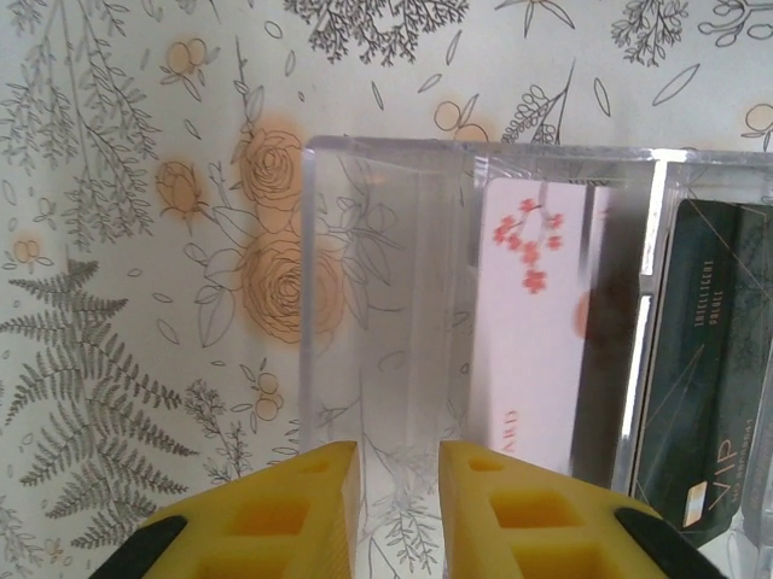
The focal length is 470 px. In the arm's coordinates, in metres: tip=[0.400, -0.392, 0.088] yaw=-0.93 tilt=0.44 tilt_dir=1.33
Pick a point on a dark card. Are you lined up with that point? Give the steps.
Dark card: pixel (707, 363)
Where the gripper would land: (454, 371)
Error right in the picture ≈ 0.063 m
Error up in the picture ≈ 0.014 m
Picture right, in the arm's axes = (cos(yaw), sin(yaw)) = (cos(-0.93), sin(-0.93)) = (0.598, -0.802)
Picture up, in the arm's axes = (-sin(yaw), cos(yaw)) = (0.802, 0.598)
Move = error right × picture right + error up × picture up = 0.063 × (0.598, -0.802) + 0.014 × (0.802, 0.598) = (0.049, -0.042) m
Goal = tip + move = (0.400, -0.392) + (0.049, -0.042) = (0.449, -0.434) m
Length of the move = √(0.049² + (-0.042)²) = 0.065 m
Lined up (within 0.02 m)? 0.065 ≥ 0.02, so no
